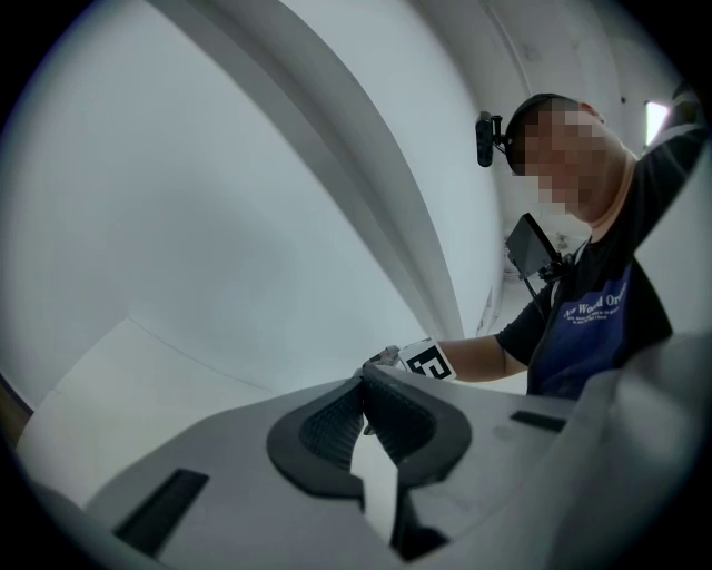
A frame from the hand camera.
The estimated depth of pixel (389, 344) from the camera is 29.3 in.
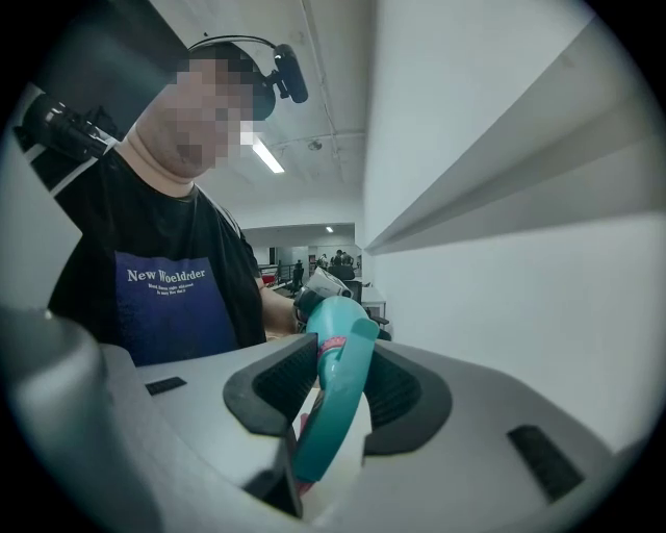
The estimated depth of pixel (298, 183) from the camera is 134.5 in.
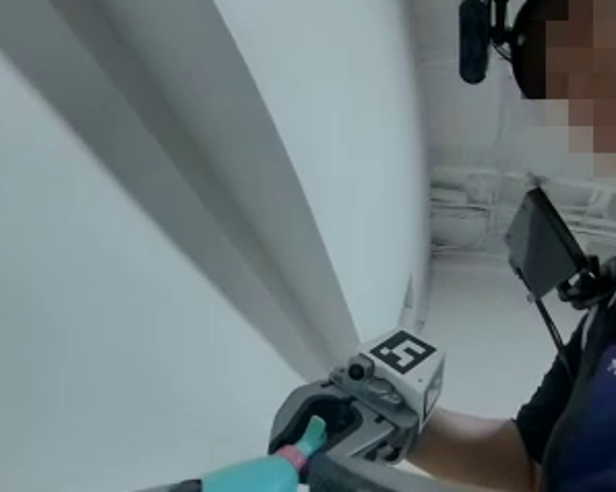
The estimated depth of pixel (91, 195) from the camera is 13.9 in.
